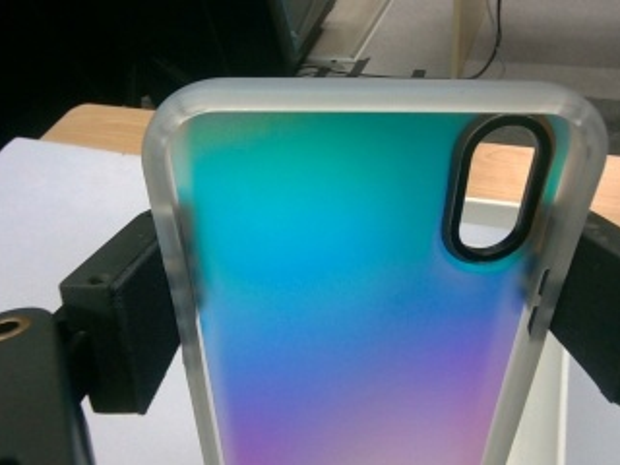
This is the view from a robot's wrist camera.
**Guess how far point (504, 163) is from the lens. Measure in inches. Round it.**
16 in

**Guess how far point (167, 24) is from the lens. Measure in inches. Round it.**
54 in

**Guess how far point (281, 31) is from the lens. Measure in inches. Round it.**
56 in

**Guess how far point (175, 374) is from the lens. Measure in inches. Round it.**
13 in

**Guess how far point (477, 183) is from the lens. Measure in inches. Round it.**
16 in

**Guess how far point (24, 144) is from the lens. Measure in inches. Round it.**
23 in

